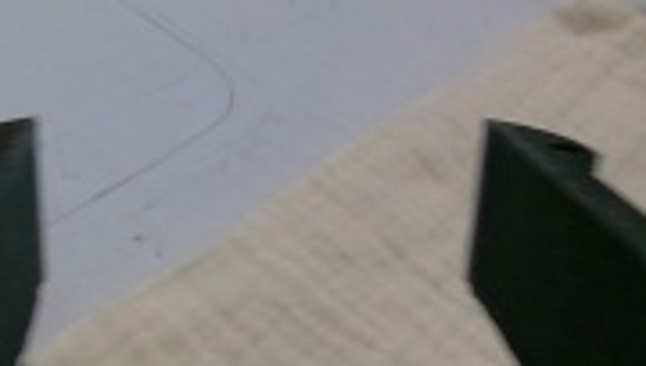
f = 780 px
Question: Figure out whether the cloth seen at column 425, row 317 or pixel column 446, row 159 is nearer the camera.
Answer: the cloth seen at column 425, row 317

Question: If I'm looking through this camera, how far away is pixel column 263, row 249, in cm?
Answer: around 21.0 cm

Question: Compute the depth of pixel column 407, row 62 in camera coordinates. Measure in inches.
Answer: around 11.9 in

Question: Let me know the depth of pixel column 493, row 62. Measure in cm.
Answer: around 31.4 cm

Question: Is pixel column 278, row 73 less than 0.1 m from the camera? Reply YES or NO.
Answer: NO

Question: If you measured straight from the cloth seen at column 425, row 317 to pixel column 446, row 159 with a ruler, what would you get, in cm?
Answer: around 6.7 cm

